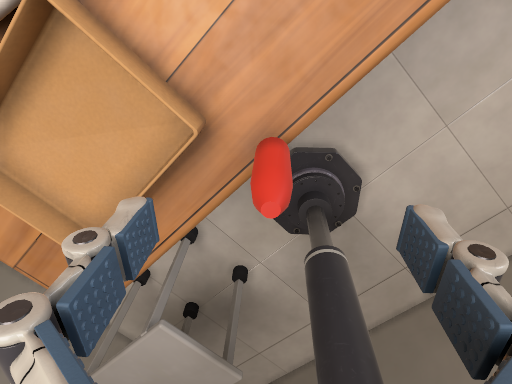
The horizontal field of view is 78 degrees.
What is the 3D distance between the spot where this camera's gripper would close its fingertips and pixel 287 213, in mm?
1028

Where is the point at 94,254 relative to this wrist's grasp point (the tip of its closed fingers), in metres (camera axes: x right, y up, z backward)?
(-0.062, -0.008, 0.034)

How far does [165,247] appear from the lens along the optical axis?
0.490 metres

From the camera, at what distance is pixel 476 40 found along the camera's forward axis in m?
0.962

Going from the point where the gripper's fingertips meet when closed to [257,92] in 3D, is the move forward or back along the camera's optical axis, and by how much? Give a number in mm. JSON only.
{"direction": "forward", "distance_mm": 232}

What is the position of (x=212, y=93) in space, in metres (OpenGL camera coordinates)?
(-0.051, 0.117, -0.374)

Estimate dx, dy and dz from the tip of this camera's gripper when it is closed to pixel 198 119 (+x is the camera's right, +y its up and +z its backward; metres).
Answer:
(-0.075, 0.097, -0.226)

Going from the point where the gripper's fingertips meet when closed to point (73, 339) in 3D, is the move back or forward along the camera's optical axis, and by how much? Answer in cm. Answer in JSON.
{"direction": "back", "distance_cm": 4.9}

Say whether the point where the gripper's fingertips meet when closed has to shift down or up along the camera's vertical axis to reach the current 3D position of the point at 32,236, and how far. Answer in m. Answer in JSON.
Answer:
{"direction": "down", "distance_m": 0.056}

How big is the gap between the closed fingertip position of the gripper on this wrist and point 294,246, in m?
1.255

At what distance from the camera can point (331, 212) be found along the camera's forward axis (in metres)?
1.080

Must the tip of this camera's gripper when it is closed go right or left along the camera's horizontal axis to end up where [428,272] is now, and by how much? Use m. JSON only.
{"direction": "right", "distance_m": 0.052}

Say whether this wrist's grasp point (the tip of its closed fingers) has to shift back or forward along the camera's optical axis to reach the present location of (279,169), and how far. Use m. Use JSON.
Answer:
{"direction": "forward", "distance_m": 0.173}

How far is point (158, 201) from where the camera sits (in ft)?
1.474

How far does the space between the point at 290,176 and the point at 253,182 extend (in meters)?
0.039

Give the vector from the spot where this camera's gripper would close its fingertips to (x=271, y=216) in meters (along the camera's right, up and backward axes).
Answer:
(0.005, -0.009, -0.146)

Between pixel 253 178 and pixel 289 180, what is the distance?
36 millimetres

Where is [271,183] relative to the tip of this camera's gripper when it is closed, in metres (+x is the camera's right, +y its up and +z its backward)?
(0.005, 0.021, -0.151)

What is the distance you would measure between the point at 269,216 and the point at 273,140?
0.426 feet

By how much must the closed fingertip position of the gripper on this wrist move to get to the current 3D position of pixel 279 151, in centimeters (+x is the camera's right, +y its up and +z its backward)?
(1.7, 5.9, -21.5)
